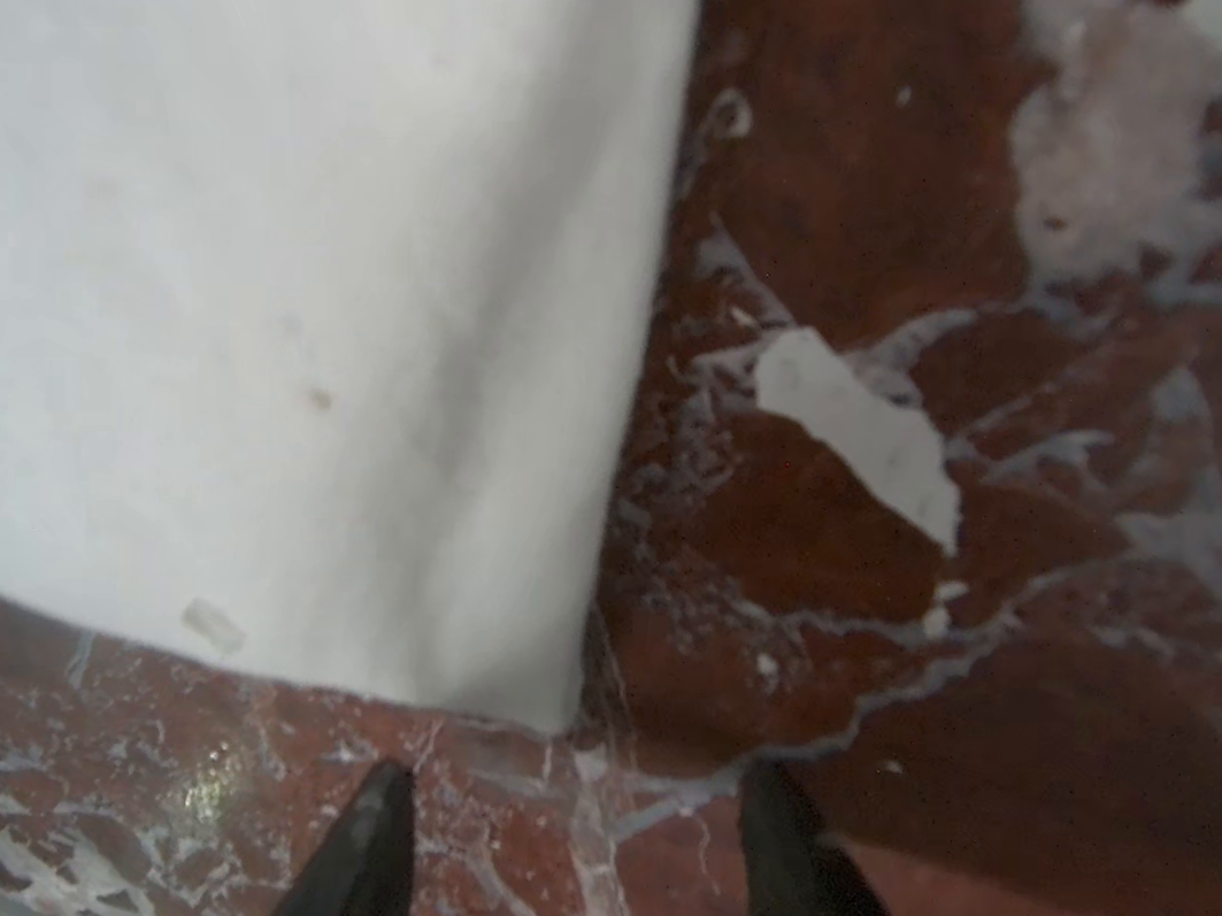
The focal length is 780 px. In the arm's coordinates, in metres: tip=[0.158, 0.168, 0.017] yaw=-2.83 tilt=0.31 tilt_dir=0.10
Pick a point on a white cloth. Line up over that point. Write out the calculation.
White cloth: pixel (94, 35)
Where the gripper would land: (582, 730)
Gap right in the image ≈ -0.035 m
Gap up in the image ≈ 0.081 m
Image right, in the arm's axes = (cos(yaw), sin(yaw)) = (cos(-2.83), sin(-2.83)) = (-0.952, -0.307)
Image up, in the arm's axes = (-sin(yaw), cos(yaw)) = (0.307, -0.952)
Move = gap right × image right + gap up × image up = -0.035 × (-0.952, -0.307) + 0.081 × (0.307, -0.952) = (0.058, -0.066) m
Goal = tip + move = (0.158, 0.168) + (0.058, -0.066) = (0.216, 0.102) m
Length of the move = √(0.058² + (-0.066)²) = 0.088 m
Lined up before the move (within 0.02 m)? 0.088 ≥ 0.02, so no
